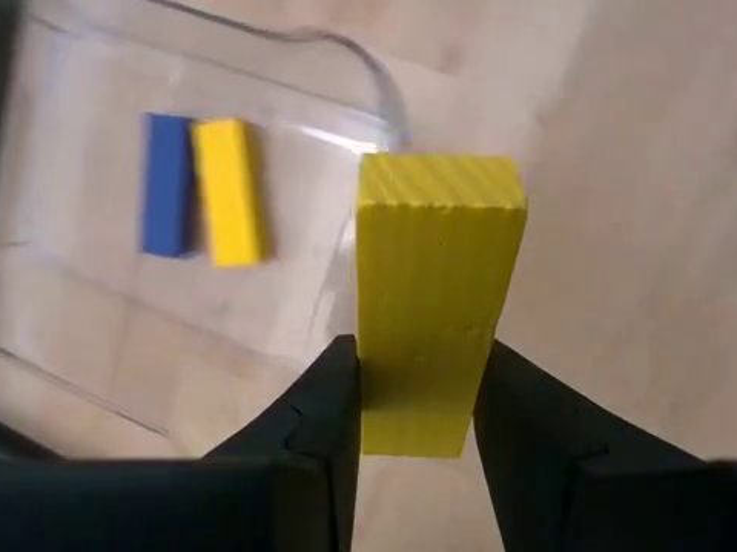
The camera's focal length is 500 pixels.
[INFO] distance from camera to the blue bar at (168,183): 26.0 cm
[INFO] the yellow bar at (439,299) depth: 7.7 cm
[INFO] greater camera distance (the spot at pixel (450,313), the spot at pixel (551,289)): the spot at pixel (551,289)
